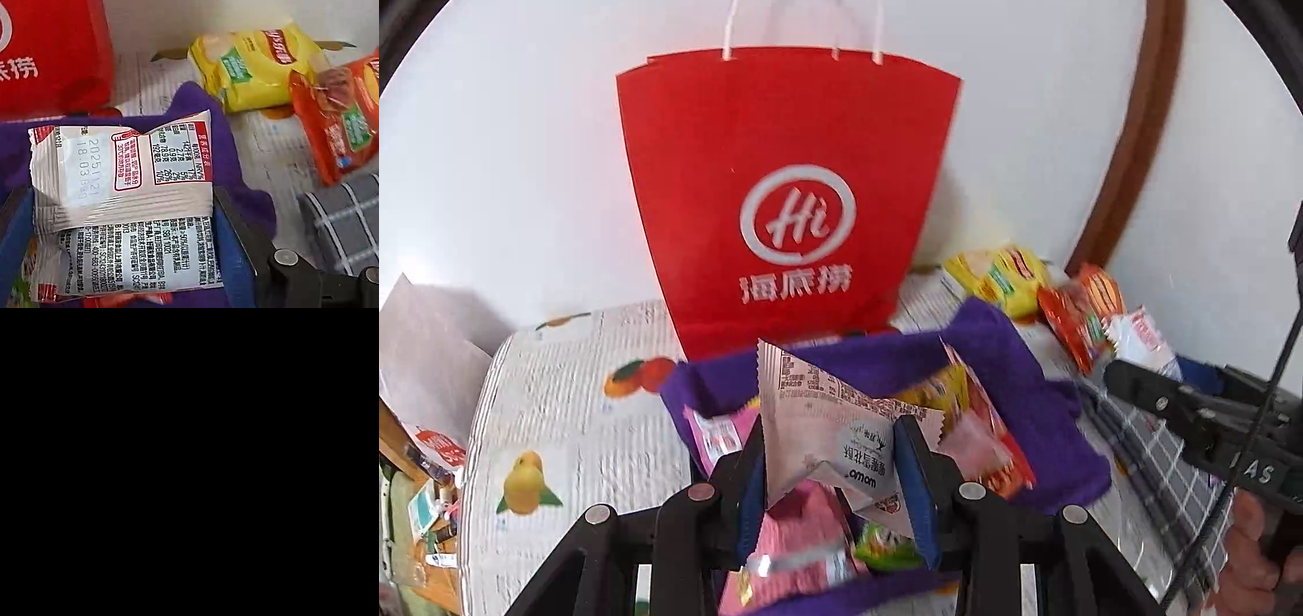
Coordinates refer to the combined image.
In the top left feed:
does point (199, 209) sit further than 2.1 inches away from the lens
(Y/N)

Y.

Could you estimate how far the white snack bag at (122, 203) is from the camera?

4.1 inches.

camera to point (48, 290) distance pls

3.9 inches.

which of point (228, 146) and point (138, 223) does the camera see from farther away

Point (228, 146).

Straight-line distance, point (48, 290) to the white snack bag at (122, 203)?

1.6 inches.

Please report the distance between the lens and point (318, 199).

11.1 inches.

From this vantage point, how far off is point (13, 209)?

3.5 inches.

